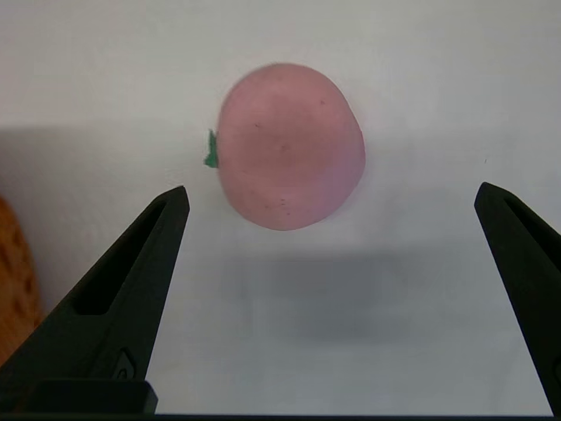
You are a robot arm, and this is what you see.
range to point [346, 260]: 8.3 inches
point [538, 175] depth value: 8.0 inches
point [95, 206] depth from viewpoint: 8.3 inches
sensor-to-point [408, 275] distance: 8.4 inches
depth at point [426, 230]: 8.2 inches
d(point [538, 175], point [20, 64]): 11.1 inches
